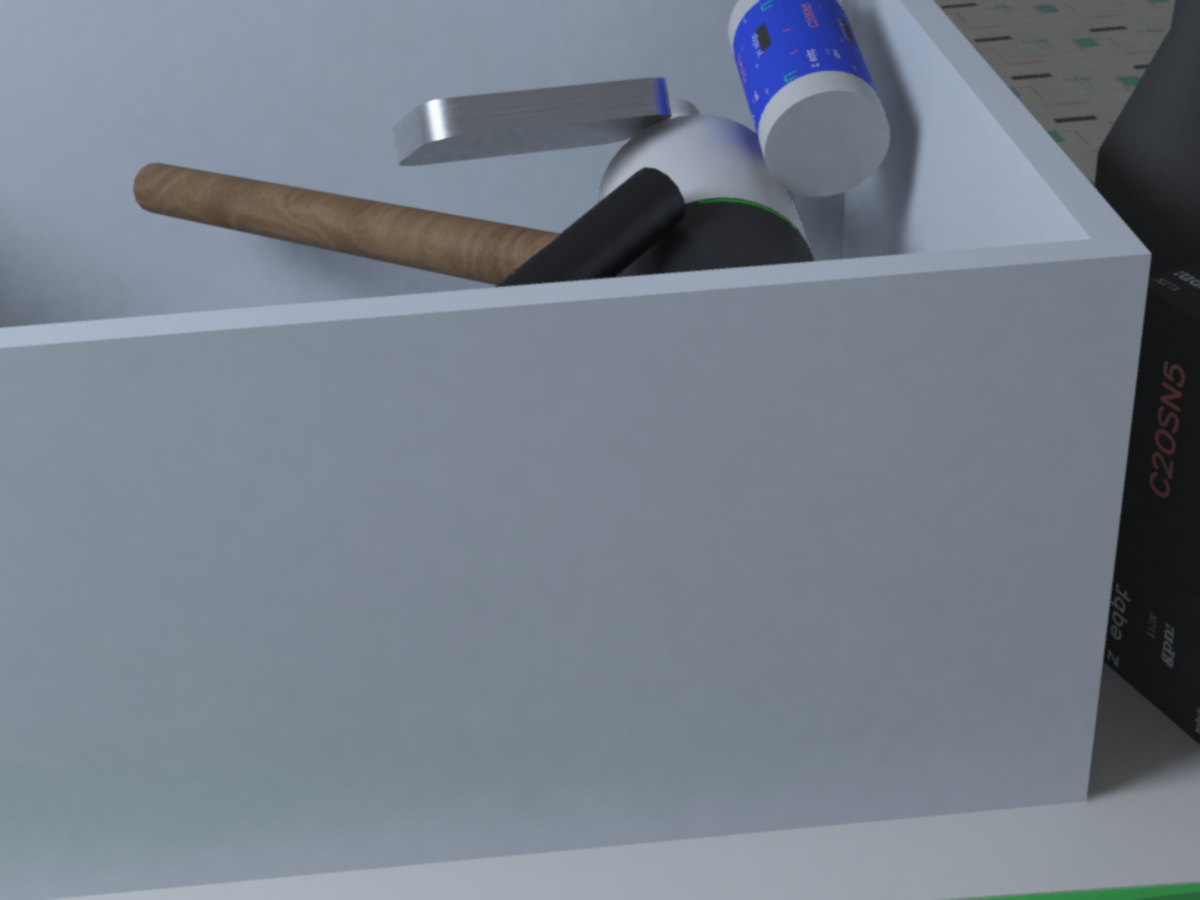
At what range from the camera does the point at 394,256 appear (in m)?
0.725

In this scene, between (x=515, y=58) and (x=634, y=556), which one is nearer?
(x=634, y=556)

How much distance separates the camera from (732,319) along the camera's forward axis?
525mm

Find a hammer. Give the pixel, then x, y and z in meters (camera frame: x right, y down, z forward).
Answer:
[422, 230], at (-0.073, -0.090, 0.709)

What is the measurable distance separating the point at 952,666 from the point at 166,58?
0.505 metres

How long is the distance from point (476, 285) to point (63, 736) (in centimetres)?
41.3

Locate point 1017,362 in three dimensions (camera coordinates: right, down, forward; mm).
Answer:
(130, -27, 541)

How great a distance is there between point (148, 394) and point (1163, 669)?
396 millimetres

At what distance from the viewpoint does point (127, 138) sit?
88.0 centimetres

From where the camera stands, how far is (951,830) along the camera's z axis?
62.8 centimetres

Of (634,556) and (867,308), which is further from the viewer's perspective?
(634,556)

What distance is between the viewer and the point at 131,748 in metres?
0.591

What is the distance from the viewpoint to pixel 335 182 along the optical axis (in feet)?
2.953

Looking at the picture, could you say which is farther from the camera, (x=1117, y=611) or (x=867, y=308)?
(x=1117, y=611)

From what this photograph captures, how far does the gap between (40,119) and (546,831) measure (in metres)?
0.471

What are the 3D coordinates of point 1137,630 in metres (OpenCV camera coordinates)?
(0.211, 0.071, 0.678)

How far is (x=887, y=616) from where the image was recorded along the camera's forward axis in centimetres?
58.7

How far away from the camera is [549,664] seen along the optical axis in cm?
58.6
